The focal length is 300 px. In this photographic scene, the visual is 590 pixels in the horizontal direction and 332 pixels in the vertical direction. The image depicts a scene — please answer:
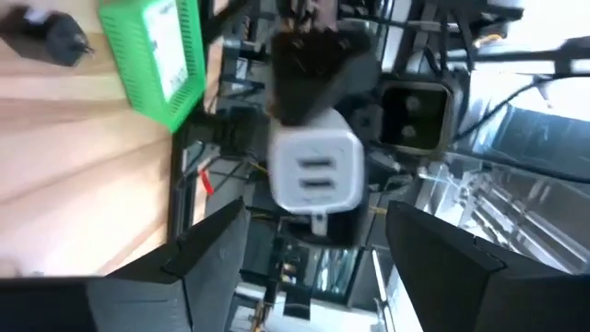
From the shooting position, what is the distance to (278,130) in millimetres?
109

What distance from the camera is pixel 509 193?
2.793 meters

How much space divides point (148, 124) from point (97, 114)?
0.103 meters

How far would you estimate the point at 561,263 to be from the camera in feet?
7.223

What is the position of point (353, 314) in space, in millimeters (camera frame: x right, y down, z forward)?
(864, 2171, 4289)

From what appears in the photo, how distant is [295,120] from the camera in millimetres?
111

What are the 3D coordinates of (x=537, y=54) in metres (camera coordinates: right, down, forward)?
(1.707, -0.757, 2.074)

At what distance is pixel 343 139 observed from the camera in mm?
105

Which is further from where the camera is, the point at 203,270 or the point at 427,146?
the point at 427,146

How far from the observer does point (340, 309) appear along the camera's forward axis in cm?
434.2

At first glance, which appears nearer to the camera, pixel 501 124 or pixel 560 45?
pixel 560 45

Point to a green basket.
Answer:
[162,60]

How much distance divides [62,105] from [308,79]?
10.23 inches

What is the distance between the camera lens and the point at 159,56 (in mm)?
346

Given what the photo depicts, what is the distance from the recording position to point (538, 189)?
8.125ft

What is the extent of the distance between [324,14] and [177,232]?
507mm

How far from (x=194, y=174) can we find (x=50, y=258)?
273 millimetres

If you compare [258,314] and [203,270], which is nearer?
[203,270]
